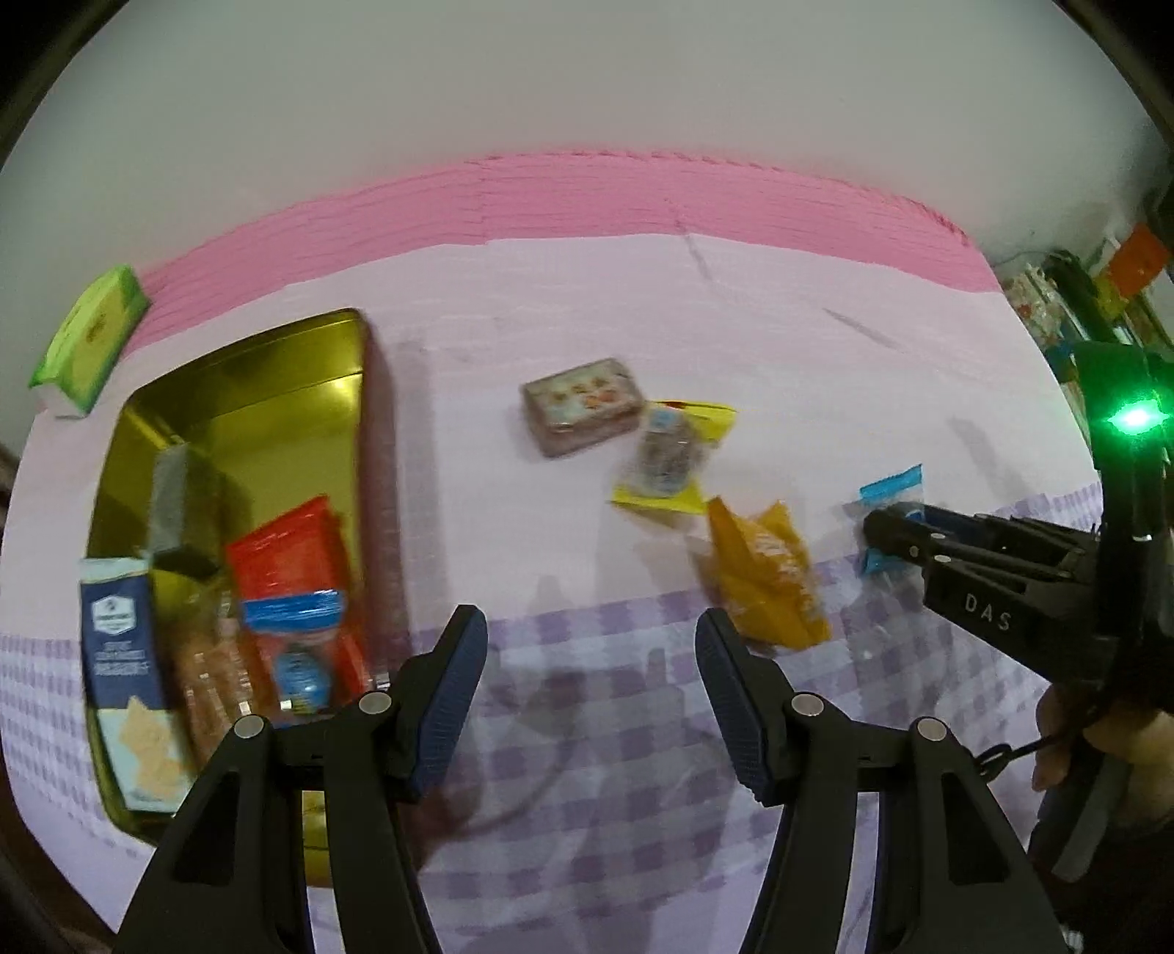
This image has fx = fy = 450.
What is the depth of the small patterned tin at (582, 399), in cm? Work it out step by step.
Real size ≈ 3.7 cm
Endpoints: (572, 368), (597, 444)
Apparent size = sqrt((597 - 572)^2 + (444 - 368)^2) = 80 px
Distance from the camera = focal length * real size / apparent size = 450 * 3.7 / 80 = 20.8 cm
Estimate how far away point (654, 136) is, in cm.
32.5
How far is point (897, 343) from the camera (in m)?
0.267
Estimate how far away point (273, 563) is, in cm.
16.2
